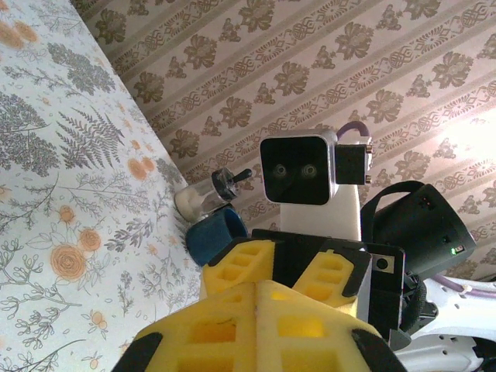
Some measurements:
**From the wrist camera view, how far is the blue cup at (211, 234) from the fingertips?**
About 43 cm straight-line.

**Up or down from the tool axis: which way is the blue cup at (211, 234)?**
The gripper should go down.

